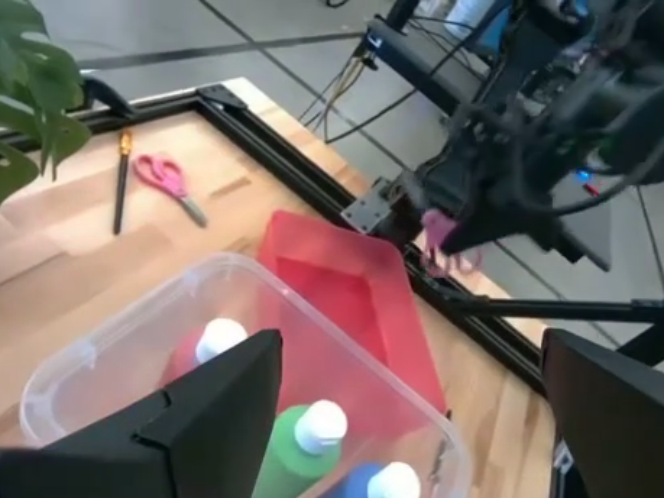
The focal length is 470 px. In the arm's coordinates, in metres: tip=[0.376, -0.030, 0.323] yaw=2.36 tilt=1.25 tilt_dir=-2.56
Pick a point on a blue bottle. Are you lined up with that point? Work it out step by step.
Blue bottle: at (375, 497)
Going straight down, the gripper lands: below the image
Error right in the image ~ 0.102 m
Error up in the image ~ 0.049 m
Image right, in the arm's axes = (cos(yaw), sin(yaw)) = (cos(2.36), sin(2.36)) = (-0.710, 0.704)
Image up, in the arm's axes = (-sin(yaw), cos(yaw)) = (-0.704, -0.710)
Move = error right * image right + error up * image up = 0.102 * (-0.710, 0.704) + 0.049 * (-0.704, -0.710) = (-0.107, 0.037) m
New position = tip + move = (0.376, -0.030) + (-0.107, 0.037) = (0.269, 0.007) m
Distance to move = sqrt((-0.107)**2 + 0.037**2) = 0.113 m
Lined up (within 0.02 m)? 0.113 >= 0.02, so no
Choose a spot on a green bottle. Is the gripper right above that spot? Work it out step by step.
Green bottle: at (311, 426)
Going straight down, the gripper lands: below the image
Error right in the image ~ 0.050 m
Error up in the image ~ 0.077 m
Image right, in the arm's axes = (cos(yaw), sin(yaw)) = (cos(2.36), sin(2.36)) = (-0.710, 0.704)
Image up, in the arm's axes = (-sin(yaw), cos(yaw)) = (-0.704, -0.710)
Move = error right * image right + error up * image up = 0.050 * (-0.710, 0.704) + 0.077 * (-0.704, -0.710) = (-0.090, -0.019) m
New position = tip + move = (0.376, -0.030) + (-0.090, -0.019) = (0.286, -0.049) m
Distance to move = sqrt((-0.090)**2 + (-0.019)**2) = 0.092 m
Lined up (within 0.02 m)? 0.092 >= 0.02, so no
